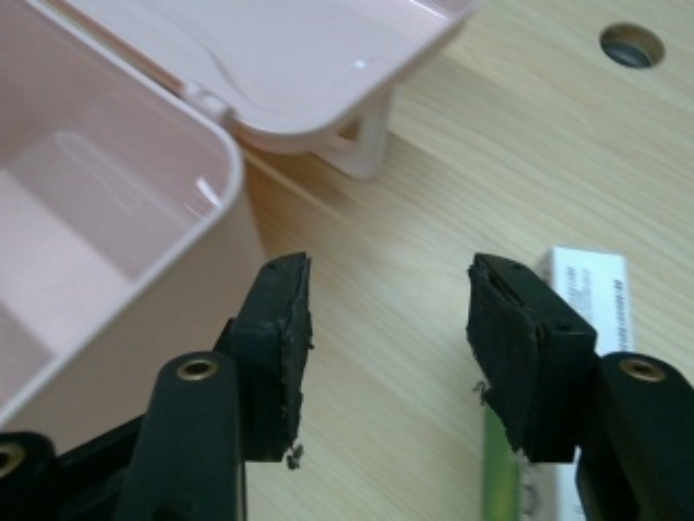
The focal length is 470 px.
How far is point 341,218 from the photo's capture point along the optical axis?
0.982ft

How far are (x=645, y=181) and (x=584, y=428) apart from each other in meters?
0.299

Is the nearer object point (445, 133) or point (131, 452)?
point (131, 452)

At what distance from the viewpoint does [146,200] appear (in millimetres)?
302

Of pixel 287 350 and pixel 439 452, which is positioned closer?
pixel 287 350

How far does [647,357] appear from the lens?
0.230 ft

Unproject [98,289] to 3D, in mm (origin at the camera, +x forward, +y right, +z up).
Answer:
(278, -147, -17)

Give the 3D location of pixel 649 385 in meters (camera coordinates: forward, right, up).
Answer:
(0.064, 0.041, -0.017)

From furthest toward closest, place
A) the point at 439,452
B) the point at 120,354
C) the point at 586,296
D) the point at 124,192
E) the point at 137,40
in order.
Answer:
1. the point at 124,192
2. the point at 439,452
3. the point at 137,40
4. the point at 586,296
5. the point at 120,354

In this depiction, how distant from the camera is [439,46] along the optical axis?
0.235 meters

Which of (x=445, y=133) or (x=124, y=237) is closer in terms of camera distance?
(x=124, y=237)

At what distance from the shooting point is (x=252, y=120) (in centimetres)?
19.3

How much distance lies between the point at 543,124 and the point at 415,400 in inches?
8.39

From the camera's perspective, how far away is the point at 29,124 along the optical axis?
305 millimetres

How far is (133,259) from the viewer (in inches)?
11.26

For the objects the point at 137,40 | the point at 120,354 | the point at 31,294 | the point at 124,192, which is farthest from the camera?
the point at 124,192

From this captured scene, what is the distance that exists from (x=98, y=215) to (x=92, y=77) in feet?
0.349

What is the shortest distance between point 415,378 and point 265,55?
18.6cm

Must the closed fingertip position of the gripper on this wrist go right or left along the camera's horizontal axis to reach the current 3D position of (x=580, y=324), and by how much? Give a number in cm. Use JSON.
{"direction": "right", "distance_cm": 2.7}

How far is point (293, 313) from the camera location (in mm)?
81

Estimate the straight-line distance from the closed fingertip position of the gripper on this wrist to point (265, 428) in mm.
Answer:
46

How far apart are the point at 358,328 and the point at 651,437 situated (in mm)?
218

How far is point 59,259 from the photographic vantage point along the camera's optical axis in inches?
11.22

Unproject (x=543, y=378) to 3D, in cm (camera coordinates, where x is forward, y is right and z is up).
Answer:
(7.3, 3.1, -1.9)

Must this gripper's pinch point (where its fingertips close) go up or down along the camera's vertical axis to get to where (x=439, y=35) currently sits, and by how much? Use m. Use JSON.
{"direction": "up", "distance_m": 0.117}

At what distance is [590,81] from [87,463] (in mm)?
392

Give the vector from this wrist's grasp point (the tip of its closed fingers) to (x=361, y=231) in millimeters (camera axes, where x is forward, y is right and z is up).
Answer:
(183, 0, 27)
